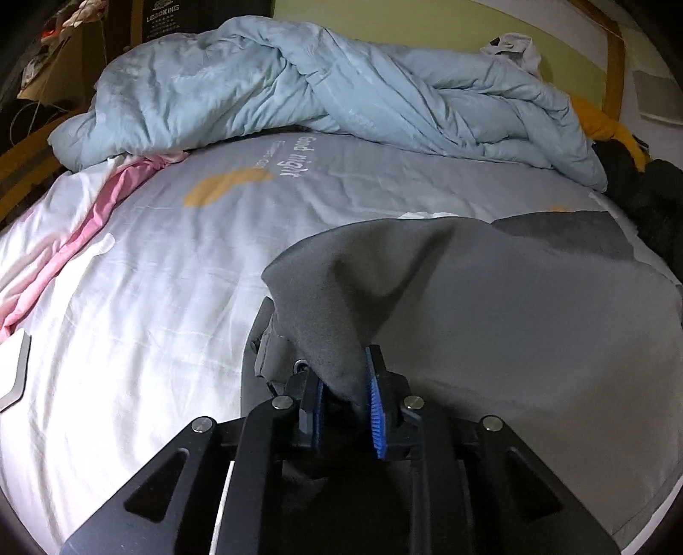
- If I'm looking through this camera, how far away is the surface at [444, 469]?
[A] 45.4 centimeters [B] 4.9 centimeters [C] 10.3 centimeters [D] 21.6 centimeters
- B
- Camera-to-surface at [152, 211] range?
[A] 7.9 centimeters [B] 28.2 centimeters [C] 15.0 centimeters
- B
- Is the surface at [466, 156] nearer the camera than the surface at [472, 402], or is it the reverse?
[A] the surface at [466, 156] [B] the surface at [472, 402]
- B
